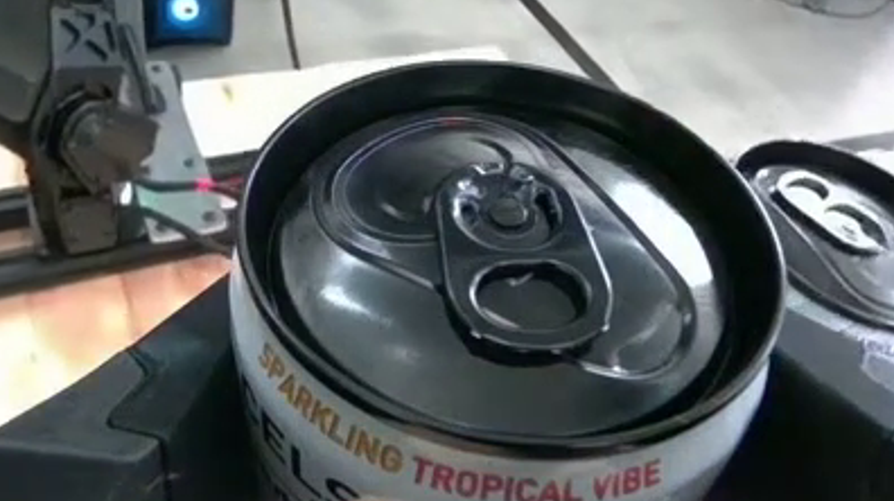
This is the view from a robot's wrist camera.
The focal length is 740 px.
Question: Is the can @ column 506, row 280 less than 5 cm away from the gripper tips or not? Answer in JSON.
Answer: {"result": true}

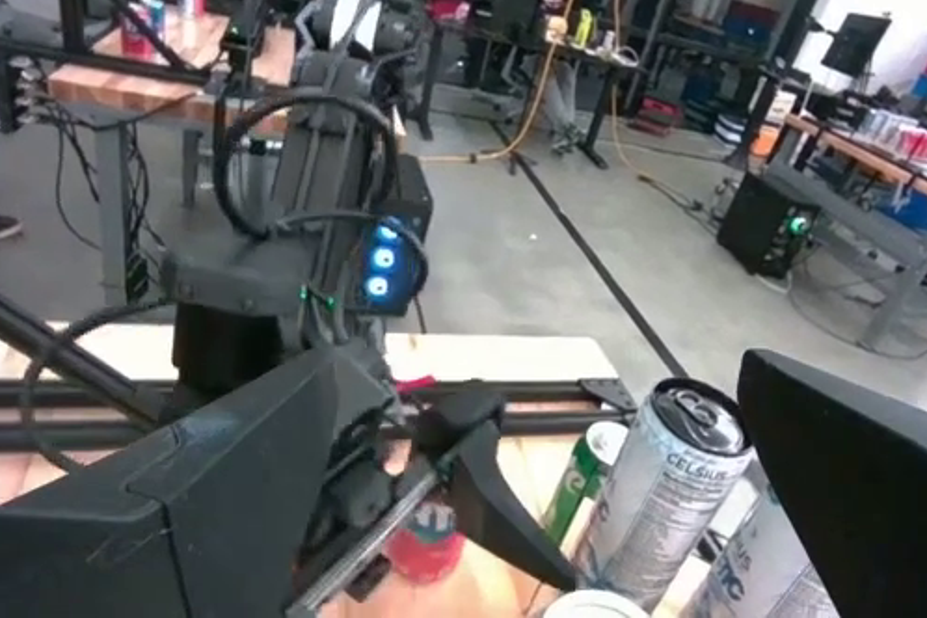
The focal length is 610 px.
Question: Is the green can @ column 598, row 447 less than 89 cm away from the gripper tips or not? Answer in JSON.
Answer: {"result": true}

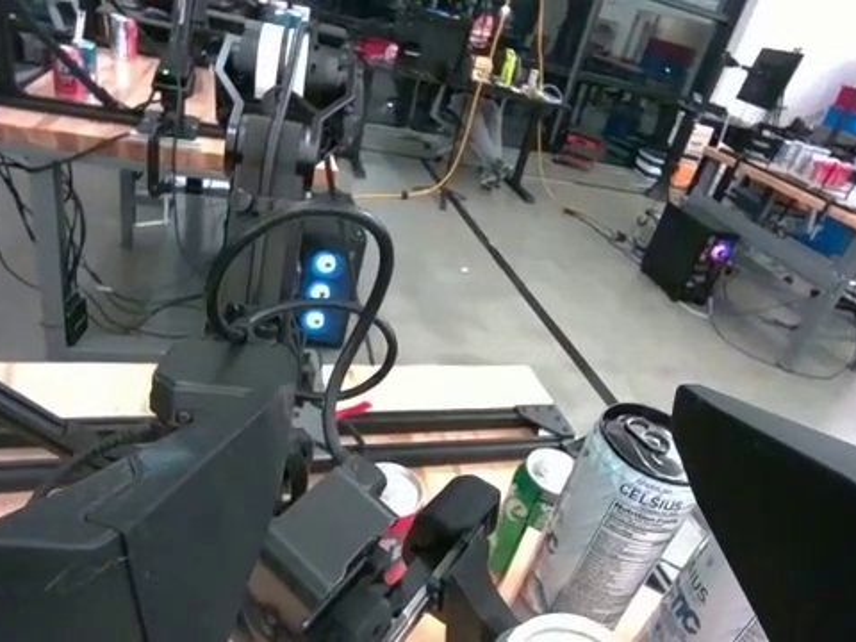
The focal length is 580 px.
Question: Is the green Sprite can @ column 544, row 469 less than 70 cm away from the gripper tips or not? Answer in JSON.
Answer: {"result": true}

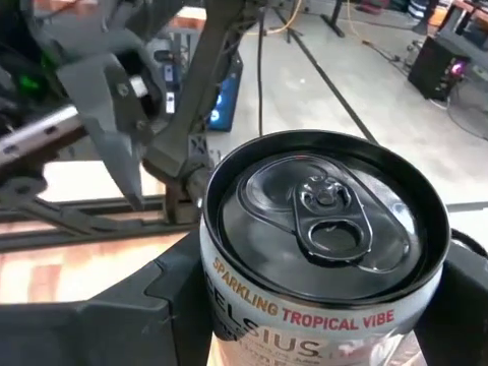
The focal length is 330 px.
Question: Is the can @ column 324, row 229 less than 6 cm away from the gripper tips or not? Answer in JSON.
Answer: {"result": true}

